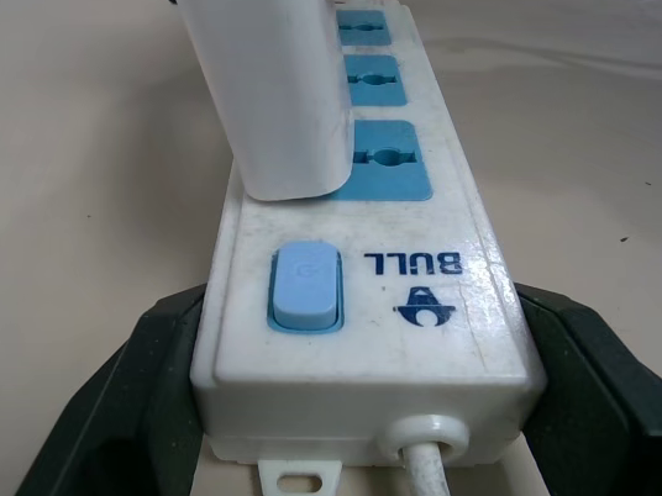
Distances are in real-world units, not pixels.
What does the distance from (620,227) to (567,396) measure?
0.11 m

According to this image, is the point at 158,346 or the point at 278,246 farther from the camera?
the point at 278,246

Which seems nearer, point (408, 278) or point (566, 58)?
point (408, 278)

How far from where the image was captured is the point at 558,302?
0.275ft

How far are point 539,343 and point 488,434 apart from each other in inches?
0.74

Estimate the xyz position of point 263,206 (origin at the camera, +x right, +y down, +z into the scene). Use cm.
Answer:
(-1.4, -0.9, 10.3)

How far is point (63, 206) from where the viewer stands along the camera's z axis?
0.15 meters

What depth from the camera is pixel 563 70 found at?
9.33 inches

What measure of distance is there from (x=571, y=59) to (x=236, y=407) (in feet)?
0.80

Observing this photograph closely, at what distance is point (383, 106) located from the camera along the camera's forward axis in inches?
5.31

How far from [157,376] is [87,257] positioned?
3.52 inches

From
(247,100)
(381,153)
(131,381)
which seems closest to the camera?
(131,381)

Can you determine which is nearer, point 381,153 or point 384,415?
point 384,415

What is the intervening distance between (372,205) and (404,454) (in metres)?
0.05

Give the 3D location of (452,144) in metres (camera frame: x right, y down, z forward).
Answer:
(0.030, -0.026, 0.124)

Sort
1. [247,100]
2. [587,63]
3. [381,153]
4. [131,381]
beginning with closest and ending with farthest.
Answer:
[131,381] → [247,100] → [381,153] → [587,63]

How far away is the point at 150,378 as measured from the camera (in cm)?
6.6

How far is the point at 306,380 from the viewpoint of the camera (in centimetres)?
7.6

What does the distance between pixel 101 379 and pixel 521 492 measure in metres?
0.08

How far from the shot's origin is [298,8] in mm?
75

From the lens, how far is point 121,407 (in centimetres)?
6.2

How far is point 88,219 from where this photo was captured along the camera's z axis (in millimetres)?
151

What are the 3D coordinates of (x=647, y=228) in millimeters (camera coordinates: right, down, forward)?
(101, -6, 160)
